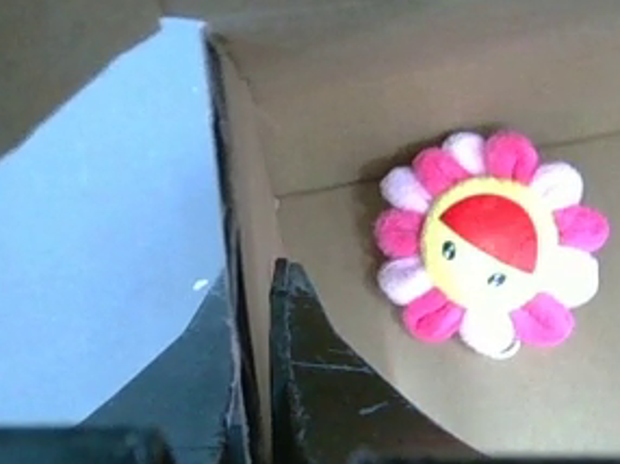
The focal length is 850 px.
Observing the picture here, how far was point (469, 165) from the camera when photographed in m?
0.251

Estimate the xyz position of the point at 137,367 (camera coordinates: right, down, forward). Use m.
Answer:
(-0.054, 0.042, 0.264)

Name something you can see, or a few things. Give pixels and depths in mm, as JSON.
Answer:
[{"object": "flower", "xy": [493, 246], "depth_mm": 249}]

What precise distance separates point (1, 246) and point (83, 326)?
0.140 feet

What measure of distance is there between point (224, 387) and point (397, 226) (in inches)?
6.71

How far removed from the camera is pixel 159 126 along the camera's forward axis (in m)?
0.298

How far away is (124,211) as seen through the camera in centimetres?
28.5

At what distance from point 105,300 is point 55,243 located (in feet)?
0.091

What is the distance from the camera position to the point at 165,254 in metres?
0.278

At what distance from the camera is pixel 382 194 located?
0.856ft

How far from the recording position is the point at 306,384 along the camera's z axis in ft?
0.301

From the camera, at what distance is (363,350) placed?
259 millimetres

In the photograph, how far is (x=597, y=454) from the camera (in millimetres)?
35

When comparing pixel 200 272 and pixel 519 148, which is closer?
pixel 519 148

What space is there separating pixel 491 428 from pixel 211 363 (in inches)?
6.63

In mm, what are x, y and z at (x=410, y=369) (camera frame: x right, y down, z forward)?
(29, 40, 255)

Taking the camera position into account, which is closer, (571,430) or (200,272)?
(571,430)
